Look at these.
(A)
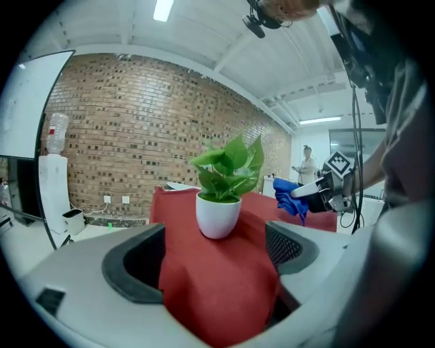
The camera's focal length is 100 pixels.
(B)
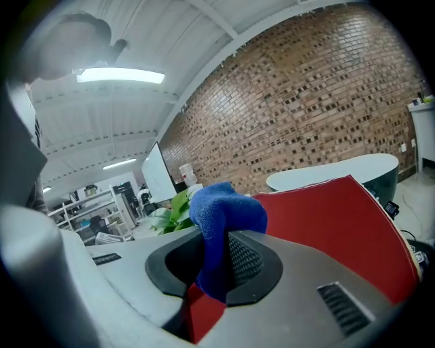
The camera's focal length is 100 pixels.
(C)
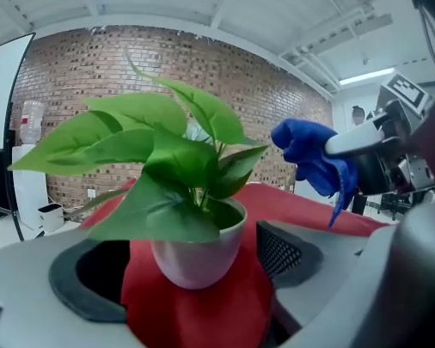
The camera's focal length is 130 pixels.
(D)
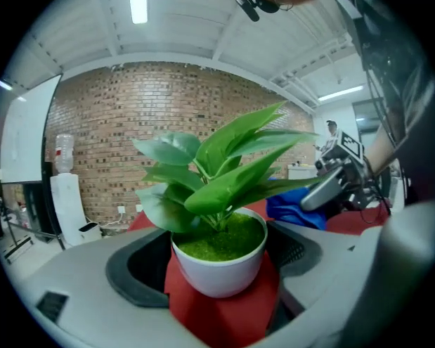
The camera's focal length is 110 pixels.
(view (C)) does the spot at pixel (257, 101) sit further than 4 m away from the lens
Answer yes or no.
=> no
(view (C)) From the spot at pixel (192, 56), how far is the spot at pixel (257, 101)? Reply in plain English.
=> As the crow flies, the spot at pixel (192, 56) to the spot at pixel (257, 101) is 1.1 m.
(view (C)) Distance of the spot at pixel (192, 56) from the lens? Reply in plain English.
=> The image puts the spot at pixel (192, 56) at a depth of 1.3 m.
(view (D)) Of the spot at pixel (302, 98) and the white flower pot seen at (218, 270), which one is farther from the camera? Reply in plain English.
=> Of the white flower pot seen at (218, 270) and the spot at pixel (302, 98), the more remote from the camera is the spot at pixel (302, 98).
